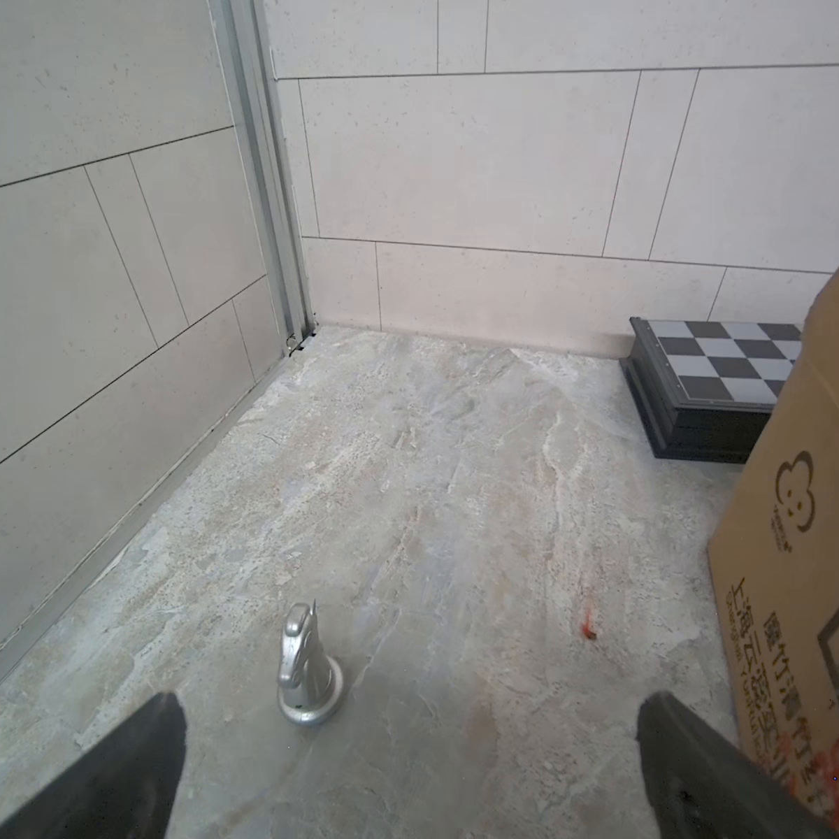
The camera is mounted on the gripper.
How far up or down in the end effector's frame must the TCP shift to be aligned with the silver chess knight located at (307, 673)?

down by 7.5 cm

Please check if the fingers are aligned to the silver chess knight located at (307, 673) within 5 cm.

nope

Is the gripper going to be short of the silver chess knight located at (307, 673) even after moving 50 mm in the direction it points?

yep

